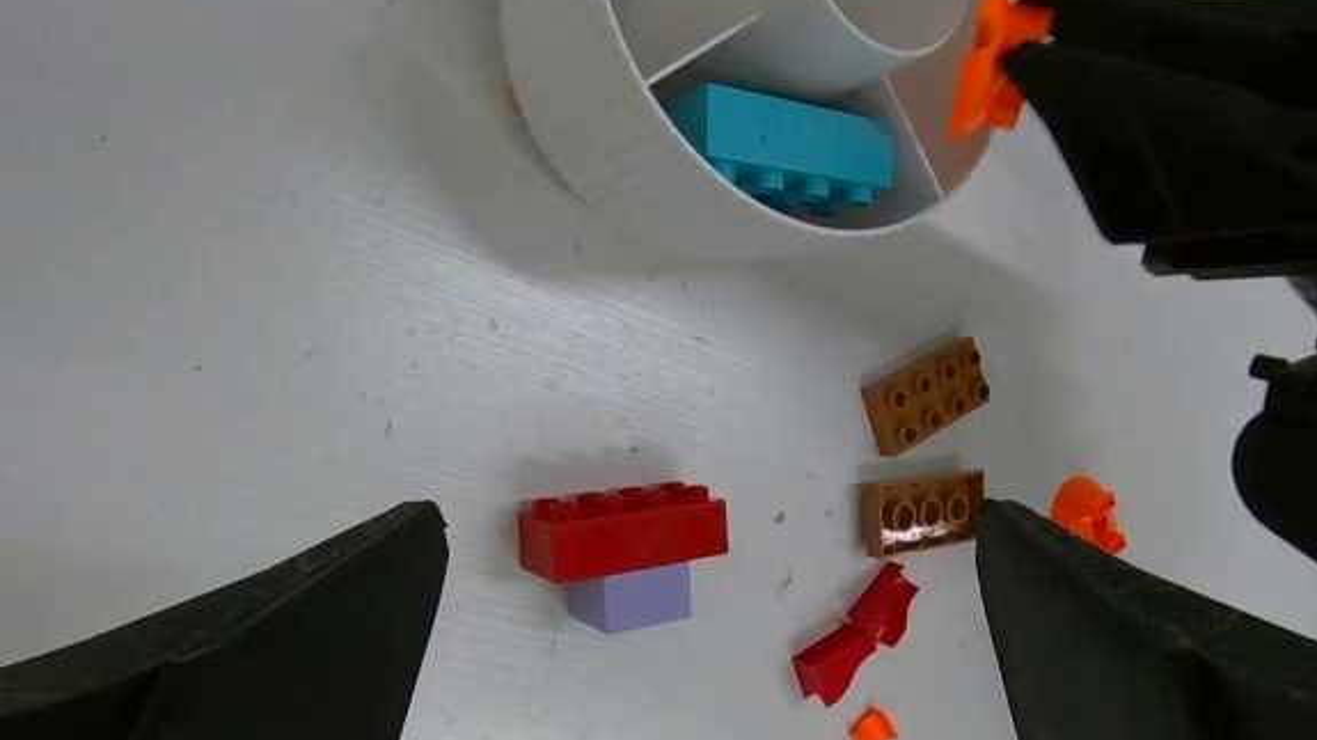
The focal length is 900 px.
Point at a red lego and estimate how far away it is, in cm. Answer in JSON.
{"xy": [582, 537], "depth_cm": 28.1}
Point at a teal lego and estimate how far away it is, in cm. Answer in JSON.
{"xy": [821, 159], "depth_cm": 25.2}
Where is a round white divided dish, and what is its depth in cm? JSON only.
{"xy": [598, 122], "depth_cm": 24.0}
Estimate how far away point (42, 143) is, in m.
0.230
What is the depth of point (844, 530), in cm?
37.8
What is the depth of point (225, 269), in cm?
25.3
